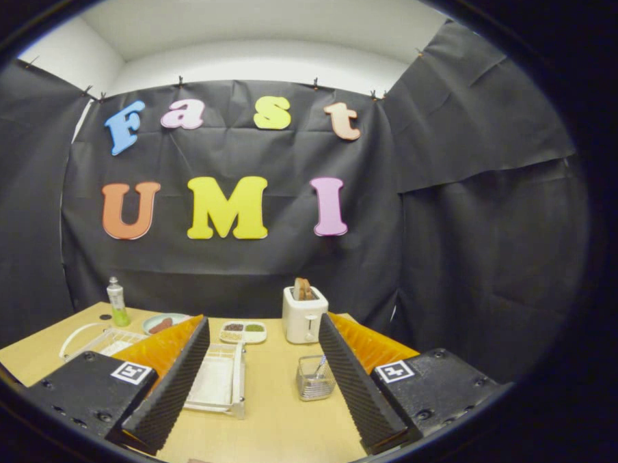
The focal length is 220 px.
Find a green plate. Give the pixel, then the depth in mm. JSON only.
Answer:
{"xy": [164, 322], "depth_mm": 599}

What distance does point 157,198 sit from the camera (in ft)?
2.58

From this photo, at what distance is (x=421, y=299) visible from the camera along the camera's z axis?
2.975ft

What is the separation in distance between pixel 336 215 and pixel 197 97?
1.01 meters

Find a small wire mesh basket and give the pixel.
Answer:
(314, 378)

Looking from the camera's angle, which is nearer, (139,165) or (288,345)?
(288,345)

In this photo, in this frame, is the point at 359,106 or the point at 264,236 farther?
the point at 359,106

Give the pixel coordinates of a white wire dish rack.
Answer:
(106, 341)

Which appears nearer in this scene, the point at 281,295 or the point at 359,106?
the point at 281,295

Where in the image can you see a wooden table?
(273, 418)

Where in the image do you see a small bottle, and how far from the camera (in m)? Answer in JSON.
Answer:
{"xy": [117, 302], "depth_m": 0.496}

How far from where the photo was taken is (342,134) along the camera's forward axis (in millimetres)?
1044

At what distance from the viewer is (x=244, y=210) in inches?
35.58

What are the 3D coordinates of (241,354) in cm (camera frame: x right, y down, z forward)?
(-14.2, 33.4, 42.5)

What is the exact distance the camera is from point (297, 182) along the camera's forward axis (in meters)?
0.98

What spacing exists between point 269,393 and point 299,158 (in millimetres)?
1023

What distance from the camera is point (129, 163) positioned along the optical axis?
2.414 feet

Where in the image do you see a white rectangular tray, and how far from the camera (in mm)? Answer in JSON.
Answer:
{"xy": [215, 382], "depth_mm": 348}

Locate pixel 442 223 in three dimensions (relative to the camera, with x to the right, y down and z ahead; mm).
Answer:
(586, -38, 823)

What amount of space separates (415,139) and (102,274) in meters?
1.71

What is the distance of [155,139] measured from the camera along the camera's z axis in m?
0.78

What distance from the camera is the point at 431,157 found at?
84.0 centimetres

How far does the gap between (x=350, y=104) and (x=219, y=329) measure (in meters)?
1.45
